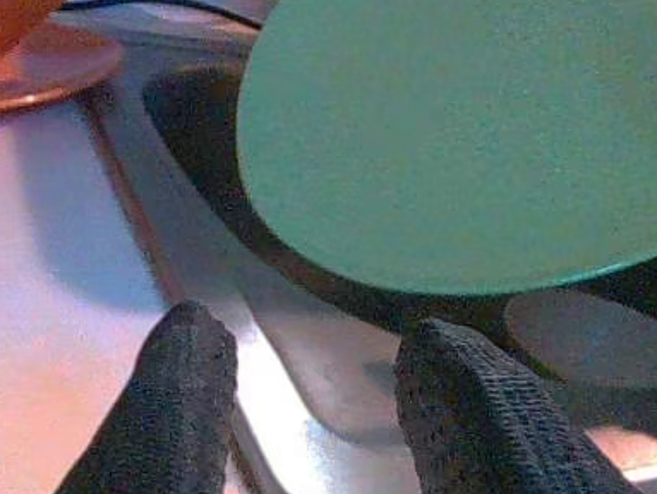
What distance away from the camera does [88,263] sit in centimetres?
21.1

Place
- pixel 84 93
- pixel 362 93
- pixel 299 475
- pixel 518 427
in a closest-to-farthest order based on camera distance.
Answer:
pixel 518 427 < pixel 299 475 < pixel 362 93 < pixel 84 93

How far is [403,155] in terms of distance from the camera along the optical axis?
249 millimetres

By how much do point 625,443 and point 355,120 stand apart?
0.466 feet

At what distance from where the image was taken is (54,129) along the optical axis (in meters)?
0.302

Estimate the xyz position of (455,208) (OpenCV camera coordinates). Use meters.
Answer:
(0.041, -0.012, 0.231)

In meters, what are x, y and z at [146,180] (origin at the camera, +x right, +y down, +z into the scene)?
(-0.072, -0.026, 0.272)

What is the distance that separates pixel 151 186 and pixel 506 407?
21.8 cm

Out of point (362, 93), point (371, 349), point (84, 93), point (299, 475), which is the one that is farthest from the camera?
point (84, 93)

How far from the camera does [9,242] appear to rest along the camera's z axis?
21.1 cm

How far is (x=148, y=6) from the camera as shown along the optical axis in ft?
1.733

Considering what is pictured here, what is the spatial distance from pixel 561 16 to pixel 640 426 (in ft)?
0.493

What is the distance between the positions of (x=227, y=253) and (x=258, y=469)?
101 mm

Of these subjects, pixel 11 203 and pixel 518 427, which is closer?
pixel 518 427

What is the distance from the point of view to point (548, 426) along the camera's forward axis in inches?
2.81

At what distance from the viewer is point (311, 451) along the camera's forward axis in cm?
15.8

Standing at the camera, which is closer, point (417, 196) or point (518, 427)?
point (518, 427)

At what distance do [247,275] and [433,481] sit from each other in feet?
0.504

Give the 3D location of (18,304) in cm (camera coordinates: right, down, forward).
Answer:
(-8.6, 1.6, 18.4)

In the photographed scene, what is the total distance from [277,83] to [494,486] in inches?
9.49

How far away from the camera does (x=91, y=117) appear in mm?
320

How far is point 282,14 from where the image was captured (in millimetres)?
311
